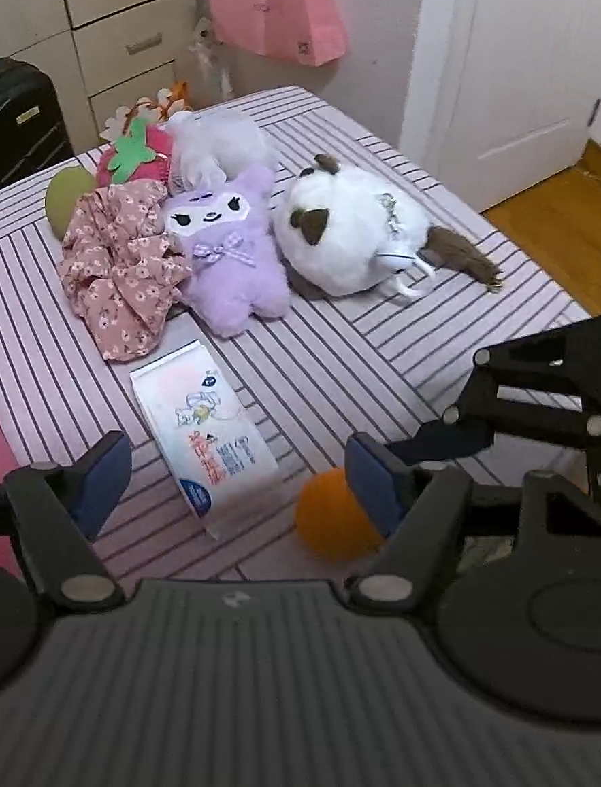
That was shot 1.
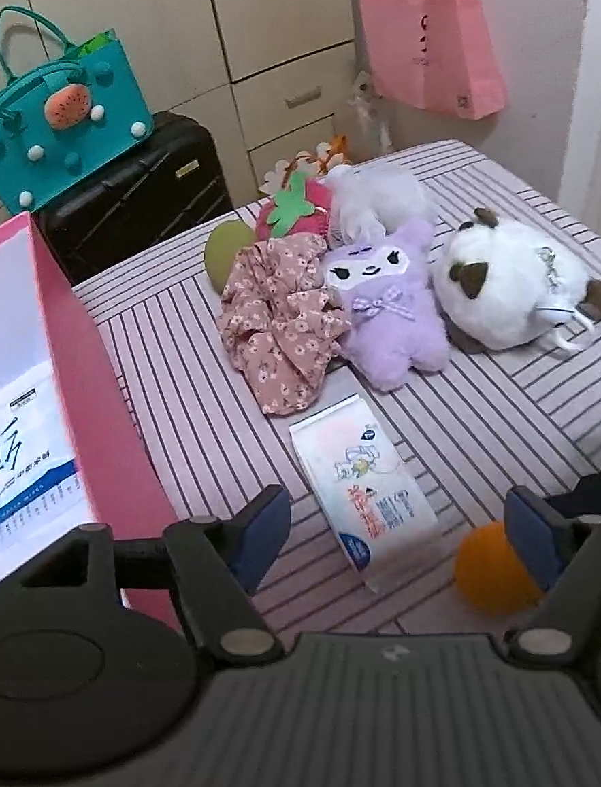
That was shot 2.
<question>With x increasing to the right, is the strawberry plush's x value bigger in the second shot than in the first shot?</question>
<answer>yes</answer>
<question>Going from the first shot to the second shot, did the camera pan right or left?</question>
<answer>left</answer>
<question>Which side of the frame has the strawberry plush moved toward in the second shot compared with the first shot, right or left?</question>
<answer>right</answer>
